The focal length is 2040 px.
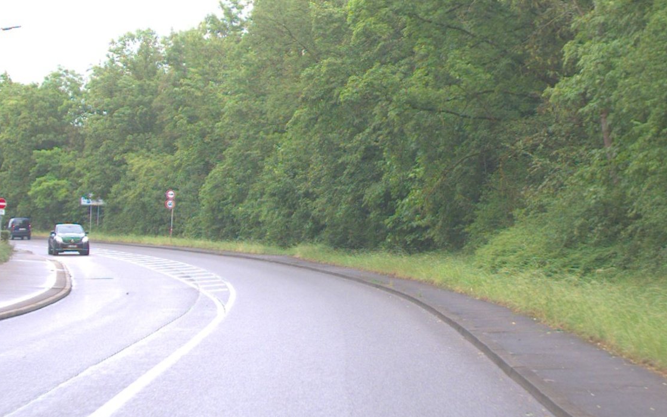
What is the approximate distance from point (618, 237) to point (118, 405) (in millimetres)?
28574

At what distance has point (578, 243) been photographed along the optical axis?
45.8 meters

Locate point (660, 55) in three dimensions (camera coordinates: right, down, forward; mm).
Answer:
(5677, -2639, 35536)

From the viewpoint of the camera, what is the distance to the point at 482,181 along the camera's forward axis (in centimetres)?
6728

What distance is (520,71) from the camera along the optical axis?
66254mm

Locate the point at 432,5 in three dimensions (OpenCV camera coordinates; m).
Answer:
(2.83, -5.77, 58.58)

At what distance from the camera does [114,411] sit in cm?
1694

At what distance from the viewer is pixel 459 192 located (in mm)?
70724

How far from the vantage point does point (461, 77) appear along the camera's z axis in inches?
2699

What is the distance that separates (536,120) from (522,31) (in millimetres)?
3721

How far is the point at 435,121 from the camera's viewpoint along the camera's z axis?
222 feet

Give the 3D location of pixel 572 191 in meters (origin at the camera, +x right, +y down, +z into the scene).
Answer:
(6.10, -0.44, 52.17)

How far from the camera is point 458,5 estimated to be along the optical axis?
204ft

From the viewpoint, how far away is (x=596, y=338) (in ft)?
84.1
